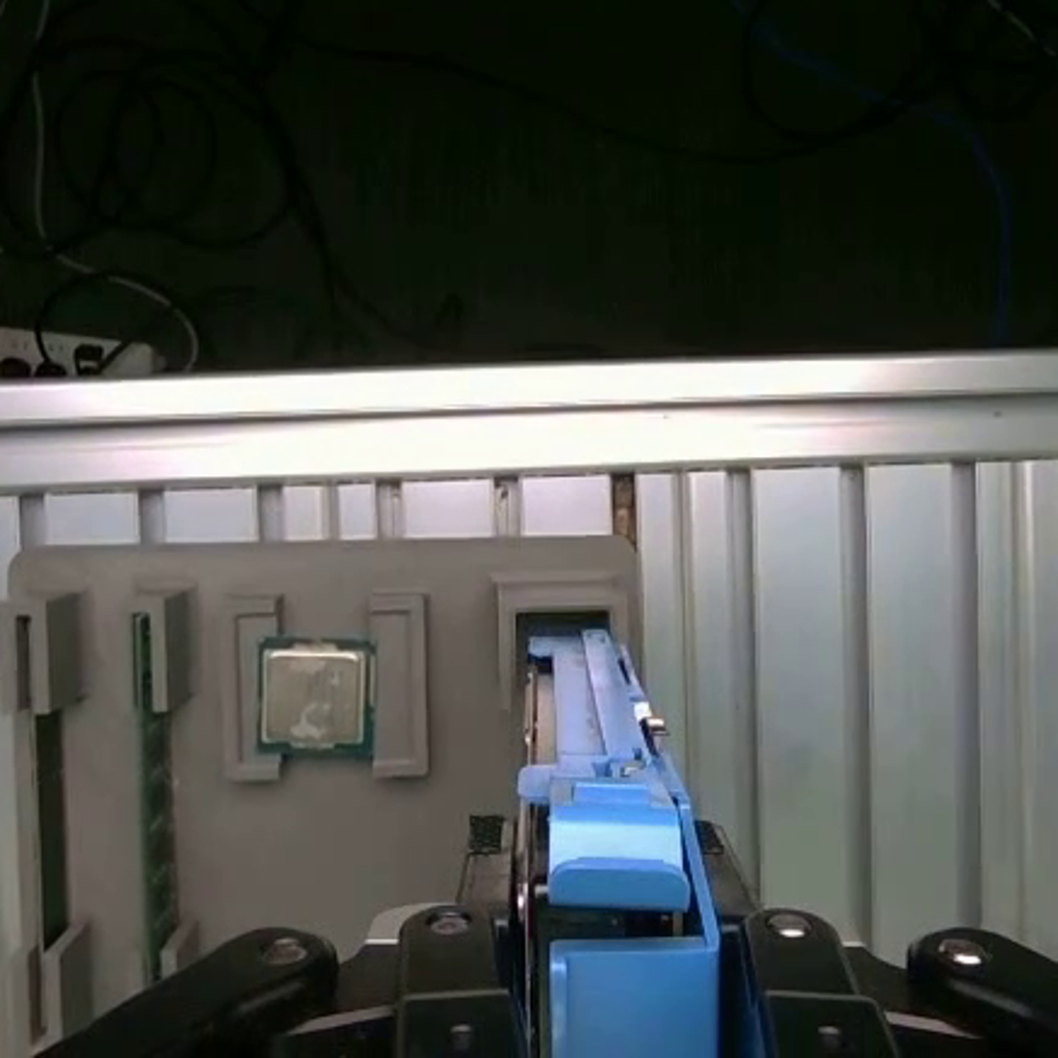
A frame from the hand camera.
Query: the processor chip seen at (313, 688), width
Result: Just about 3.5 cm.
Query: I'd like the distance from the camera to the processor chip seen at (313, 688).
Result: Depth: 30.5 cm.
